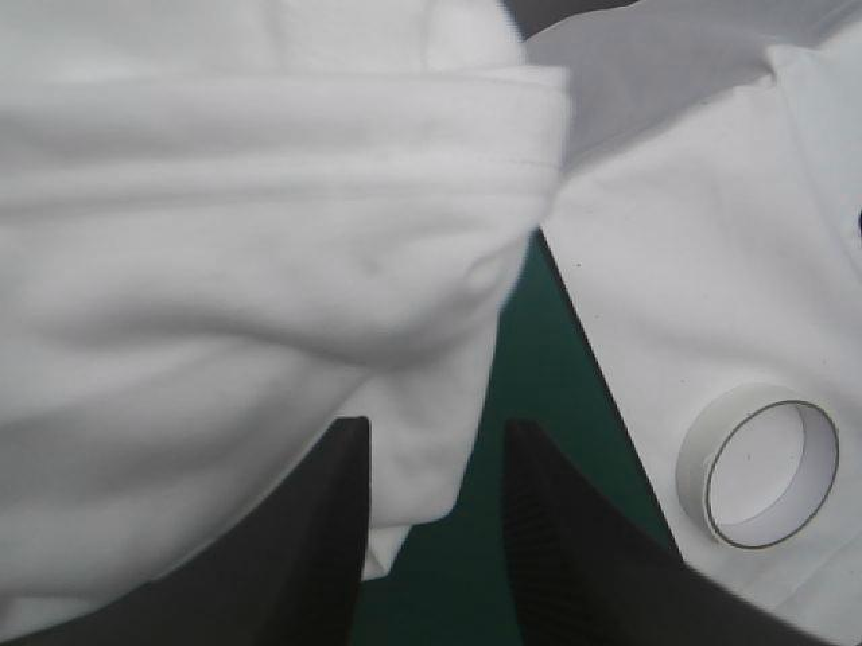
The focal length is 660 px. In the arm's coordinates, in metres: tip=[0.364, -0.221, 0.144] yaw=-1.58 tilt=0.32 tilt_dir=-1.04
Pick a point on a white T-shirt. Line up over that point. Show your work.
White T-shirt: at (241, 269)
Spot straight below the gripper: (367, 355)
Error right in the picture ≈ -0.033 m
Error up in the picture ≈ 0.026 m
Picture right, in the arm's axes = (cos(yaw), sin(yaw)) = (cos(-1.58), sin(-1.58)) = (-0.009, -1.000)
Picture up, in the arm's axes = (-sin(yaw), cos(yaw)) = (1.000, -0.009)
Move = error right × picture right + error up × picture up = -0.033 × (-0.009, -1.000) + 0.026 × (1.000, -0.009) = (0.026, 0.033) m
Goal = tip + move = (0.364, -0.221) + (0.026, 0.033) = (0.390, -0.188) m
Distance to move = √(0.026² + 0.033²) = 0.042 m
Lined up before moving (within 0.02 m)? 0.042 ≥ 0.02, so no
